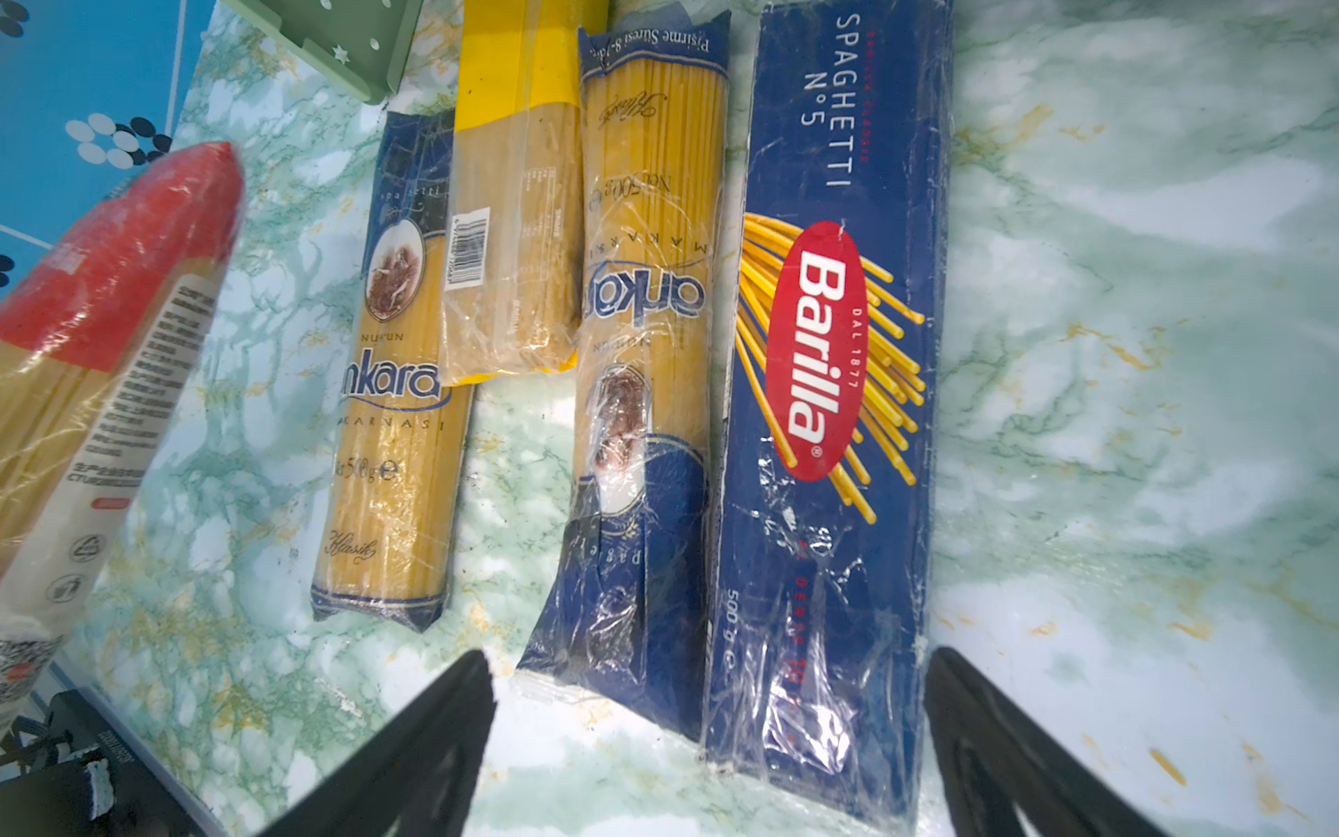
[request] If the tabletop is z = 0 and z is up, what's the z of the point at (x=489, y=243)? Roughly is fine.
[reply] Approximately 3 cm
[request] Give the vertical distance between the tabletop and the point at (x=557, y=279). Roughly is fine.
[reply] Approximately 3 cm
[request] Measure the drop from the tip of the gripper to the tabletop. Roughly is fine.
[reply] Approximately 10 cm
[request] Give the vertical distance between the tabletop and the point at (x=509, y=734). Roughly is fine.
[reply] Approximately 0 cm
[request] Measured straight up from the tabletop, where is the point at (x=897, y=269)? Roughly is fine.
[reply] Approximately 3 cm
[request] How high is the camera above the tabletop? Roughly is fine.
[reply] Approximately 19 cm
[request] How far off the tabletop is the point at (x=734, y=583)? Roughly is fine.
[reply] Approximately 4 cm
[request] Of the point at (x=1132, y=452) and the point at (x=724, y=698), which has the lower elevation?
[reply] The point at (x=1132, y=452)
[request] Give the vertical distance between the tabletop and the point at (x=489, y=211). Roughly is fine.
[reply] Approximately 3 cm
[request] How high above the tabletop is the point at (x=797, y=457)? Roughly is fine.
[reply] Approximately 4 cm
